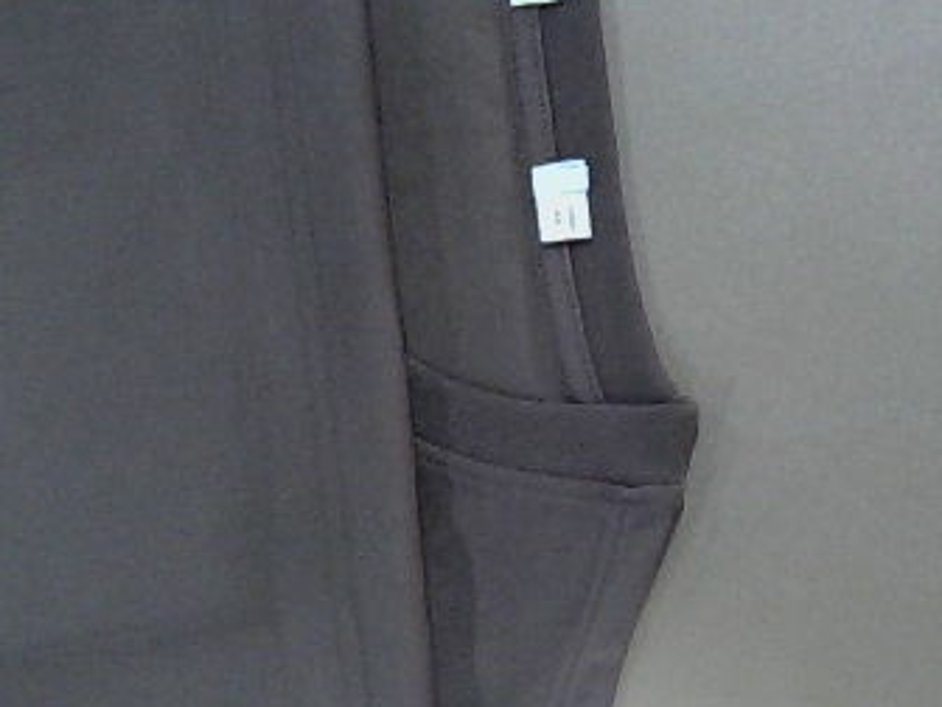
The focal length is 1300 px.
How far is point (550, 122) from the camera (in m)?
0.305
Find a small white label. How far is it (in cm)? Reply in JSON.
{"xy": [556, 183], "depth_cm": 30.3}
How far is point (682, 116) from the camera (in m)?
0.301
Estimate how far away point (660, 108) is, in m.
0.302
